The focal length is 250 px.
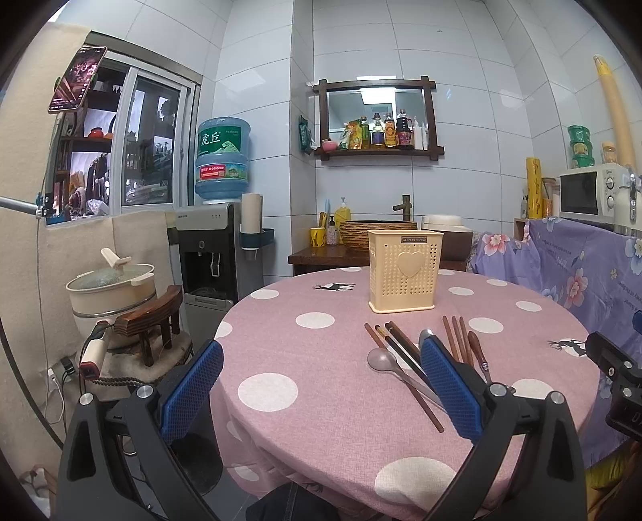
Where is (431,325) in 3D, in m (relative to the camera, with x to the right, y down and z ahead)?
(0.195, 0.099, 0.397)

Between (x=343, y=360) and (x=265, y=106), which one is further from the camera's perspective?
(x=265, y=106)

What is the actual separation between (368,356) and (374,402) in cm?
7.7

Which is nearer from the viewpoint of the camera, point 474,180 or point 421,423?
point 421,423

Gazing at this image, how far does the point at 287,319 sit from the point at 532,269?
1.078 metres

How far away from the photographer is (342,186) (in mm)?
1430

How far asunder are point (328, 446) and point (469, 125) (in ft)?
5.476

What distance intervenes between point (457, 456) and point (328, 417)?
0.131 m

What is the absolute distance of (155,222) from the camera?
2.942 ft

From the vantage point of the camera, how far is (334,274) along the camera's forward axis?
75.5cm

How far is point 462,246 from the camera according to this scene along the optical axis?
2.908 feet

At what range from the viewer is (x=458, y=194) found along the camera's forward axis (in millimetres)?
1251

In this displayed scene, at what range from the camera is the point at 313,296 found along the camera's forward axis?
0.567 metres

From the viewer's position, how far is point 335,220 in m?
1.397

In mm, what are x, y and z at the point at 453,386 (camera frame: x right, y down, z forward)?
(49, 43, 74)

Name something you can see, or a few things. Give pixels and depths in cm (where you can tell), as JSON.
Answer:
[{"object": "pot", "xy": [112, 289], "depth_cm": 41.3}, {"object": "small wooden stool", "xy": [150, 321], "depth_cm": 41.3}, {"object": "water dispenser", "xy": [216, 257]}, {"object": "pale spoon", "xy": [381, 361], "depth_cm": 28.4}]

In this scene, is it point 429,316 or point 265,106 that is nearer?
point 429,316

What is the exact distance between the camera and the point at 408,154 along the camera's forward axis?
1253mm
